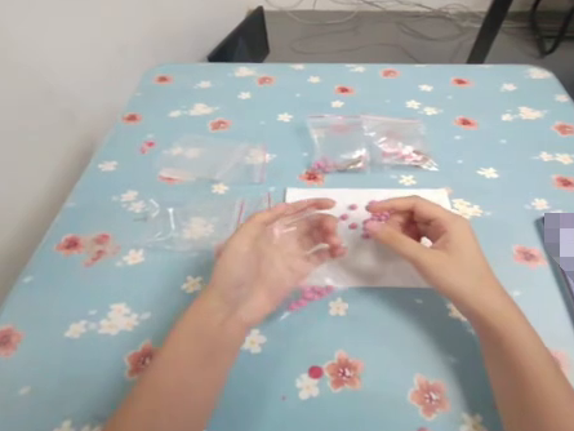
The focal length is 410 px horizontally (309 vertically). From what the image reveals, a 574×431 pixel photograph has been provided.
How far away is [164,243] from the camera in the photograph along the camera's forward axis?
42.5 centimetres

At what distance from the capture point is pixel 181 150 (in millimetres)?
490

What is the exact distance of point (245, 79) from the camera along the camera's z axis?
55.6cm

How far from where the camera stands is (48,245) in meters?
0.44

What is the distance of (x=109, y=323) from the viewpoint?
0.40 metres

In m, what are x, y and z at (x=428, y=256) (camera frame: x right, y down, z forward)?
(0.101, 0.036, 0.308)

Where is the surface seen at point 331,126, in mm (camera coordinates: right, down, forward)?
(53, -138, 465)

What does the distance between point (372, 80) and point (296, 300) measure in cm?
40.0

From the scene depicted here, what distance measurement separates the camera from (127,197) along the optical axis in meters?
0.46

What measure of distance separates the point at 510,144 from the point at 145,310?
1.448 feet

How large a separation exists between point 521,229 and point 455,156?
122 mm

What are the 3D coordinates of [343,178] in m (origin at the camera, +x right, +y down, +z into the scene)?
(0.062, -0.054, 0.452)

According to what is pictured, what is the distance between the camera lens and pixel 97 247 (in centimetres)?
43.1

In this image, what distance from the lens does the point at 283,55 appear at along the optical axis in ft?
5.51

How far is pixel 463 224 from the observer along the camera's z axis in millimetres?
317
